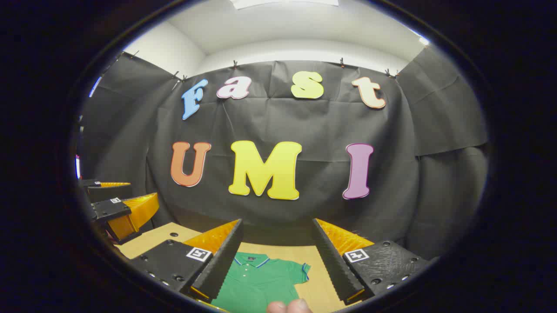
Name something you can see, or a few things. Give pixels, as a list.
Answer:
- shirt (261, 282)

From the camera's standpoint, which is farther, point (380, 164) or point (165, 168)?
point (165, 168)

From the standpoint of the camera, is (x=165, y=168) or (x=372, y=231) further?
(x=165, y=168)

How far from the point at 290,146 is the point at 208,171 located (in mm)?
452

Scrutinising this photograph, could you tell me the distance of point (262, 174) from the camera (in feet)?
2.130

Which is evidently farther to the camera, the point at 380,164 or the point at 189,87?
the point at 189,87

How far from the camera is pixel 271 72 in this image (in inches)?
30.04

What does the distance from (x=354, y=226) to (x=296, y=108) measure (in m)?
0.799

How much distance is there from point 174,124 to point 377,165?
4.288 feet

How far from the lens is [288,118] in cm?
69.7

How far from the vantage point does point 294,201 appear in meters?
0.618

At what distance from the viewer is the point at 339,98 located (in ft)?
2.263

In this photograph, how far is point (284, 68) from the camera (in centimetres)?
76.7

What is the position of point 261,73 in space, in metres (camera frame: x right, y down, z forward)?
(-0.124, -0.678, 0.775)

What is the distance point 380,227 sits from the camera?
534 mm

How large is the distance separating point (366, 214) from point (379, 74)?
45.34 inches

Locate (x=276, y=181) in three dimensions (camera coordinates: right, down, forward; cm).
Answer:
(-1.3, 11.2, 63.8)

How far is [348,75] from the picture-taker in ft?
2.343
